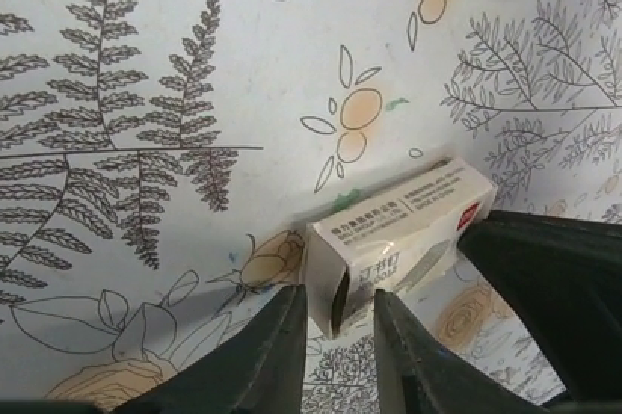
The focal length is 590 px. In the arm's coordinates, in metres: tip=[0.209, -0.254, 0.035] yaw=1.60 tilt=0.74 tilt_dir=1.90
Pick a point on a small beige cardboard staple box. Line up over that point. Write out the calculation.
Small beige cardboard staple box: pixel (391, 242)
Where the gripper would land: (339, 300)
Gap right in the picture ≈ 0.014 m
Gap up in the picture ≈ 0.013 m
Picture right, in the arm's axes = (cos(yaw), sin(yaw)) = (cos(1.60), sin(1.60)) = (-0.029, 1.000)
Picture up, in the arm's axes = (-sin(yaw), cos(yaw)) = (-1.000, -0.029)
Move = gap right × picture right + gap up × picture up = 0.014 × (-0.029, 1.000) + 0.013 × (-1.000, -0.029) = (-0.013, 0.014) m
Target = tip + move = (0.209, -0.254) + (-0.013, 0.014) = (0.196, -0.240) m
Distance to move = √((-0.013)² + 0.014²) = 0.019 m
Lined up already (within 0.02 m)? 0.019 < 0.02, so yes
